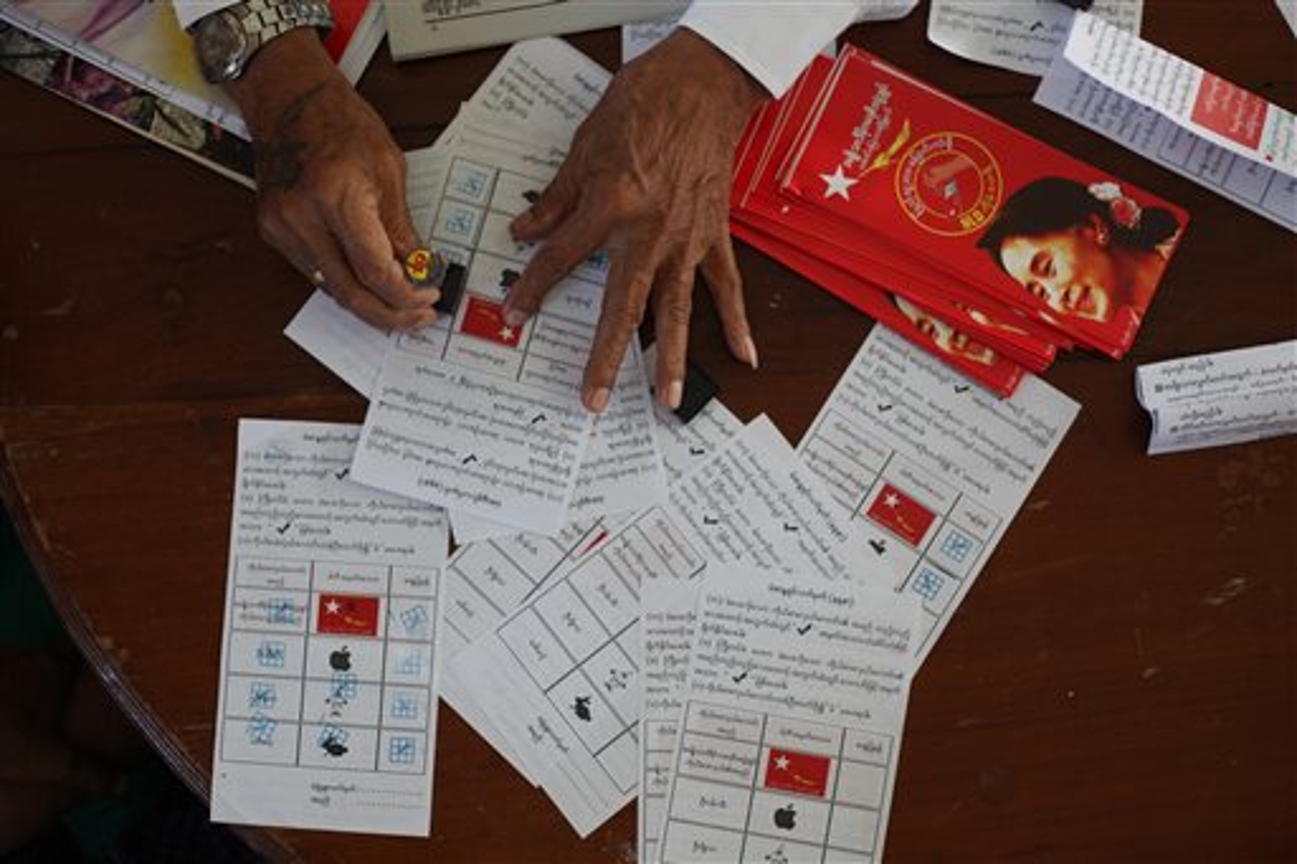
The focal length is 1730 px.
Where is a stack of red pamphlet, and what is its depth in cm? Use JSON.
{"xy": [951, 221], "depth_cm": 85.3}
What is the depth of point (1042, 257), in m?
0.852
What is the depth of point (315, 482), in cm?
81.5
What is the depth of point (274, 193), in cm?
81.6
